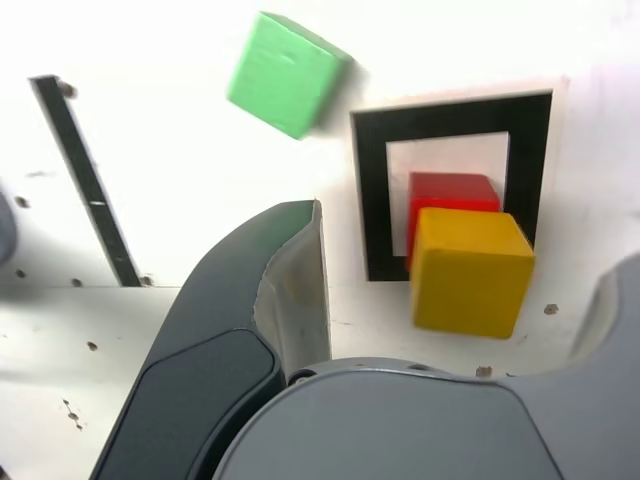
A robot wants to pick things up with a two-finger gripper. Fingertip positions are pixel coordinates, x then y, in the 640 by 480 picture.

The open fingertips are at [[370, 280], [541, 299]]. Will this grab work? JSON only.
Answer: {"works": true}

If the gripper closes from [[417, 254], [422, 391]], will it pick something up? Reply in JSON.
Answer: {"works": false, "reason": "finger_hits_object"}

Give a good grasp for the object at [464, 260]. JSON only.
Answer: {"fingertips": [[365, 231], [564, 261]]}

